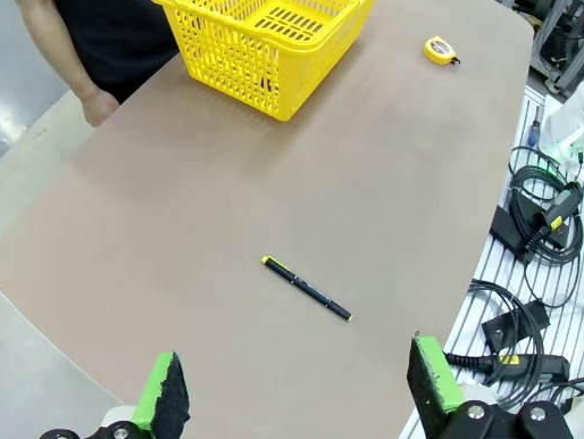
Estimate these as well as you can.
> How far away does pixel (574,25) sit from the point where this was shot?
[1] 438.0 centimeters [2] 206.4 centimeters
[2] 206.4 centimeters
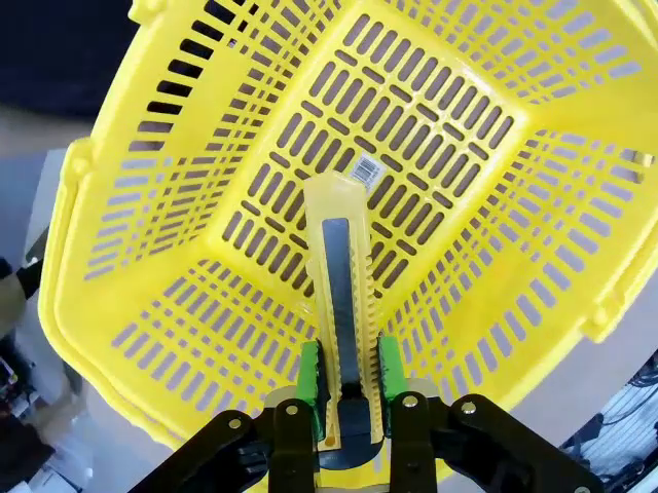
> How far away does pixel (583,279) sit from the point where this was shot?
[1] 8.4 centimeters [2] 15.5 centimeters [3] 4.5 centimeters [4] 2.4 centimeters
[2] 15.5 centimeters
